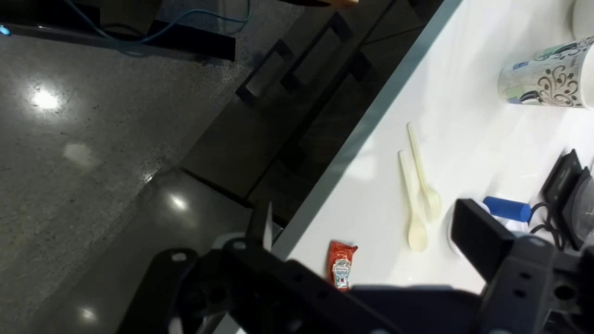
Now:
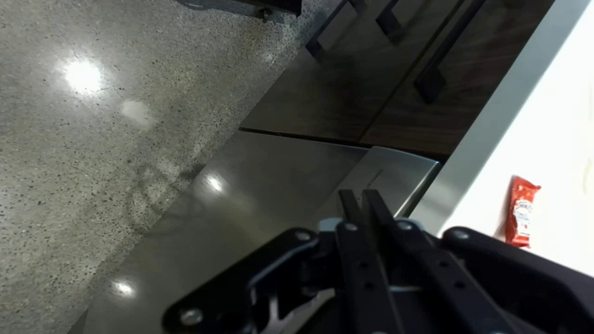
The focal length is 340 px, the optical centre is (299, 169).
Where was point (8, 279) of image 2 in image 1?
out of view
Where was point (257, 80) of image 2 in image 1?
[198, 119]
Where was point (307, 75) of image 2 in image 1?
[234, 121]
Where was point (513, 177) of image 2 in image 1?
[331, 241]
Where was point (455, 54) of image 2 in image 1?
[319, 128]
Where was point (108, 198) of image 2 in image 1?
[51, 237]
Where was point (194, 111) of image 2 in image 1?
[136, 150]
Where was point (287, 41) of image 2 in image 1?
[226, 82]
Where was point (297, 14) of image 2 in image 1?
[231, 60]
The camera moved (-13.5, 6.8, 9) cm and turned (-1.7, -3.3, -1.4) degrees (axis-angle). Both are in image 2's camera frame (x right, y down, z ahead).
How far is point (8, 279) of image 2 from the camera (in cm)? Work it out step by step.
Match in image 1: out of view, so can't triangulate
Depth: about 86.6 cm
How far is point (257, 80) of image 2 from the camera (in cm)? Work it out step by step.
Match in image 1: (198, 119)
Lens distortion: small
Without the rotation = (198, 119) rotated by (1.7, 3.3, 1.4) degrees = (220, 107)
Shift in x = 220 - 257 = -37 px
Pixels from centre = 220 - 299 = -79 px
Depth = (focal length * move right - pixels from centre * move ahead) / shift = (340 * (-13.5) - (-79) * 9) / (-37) = (-4590 - (-711)) / (-37) = -3879 / (-37) = 104.8 cm
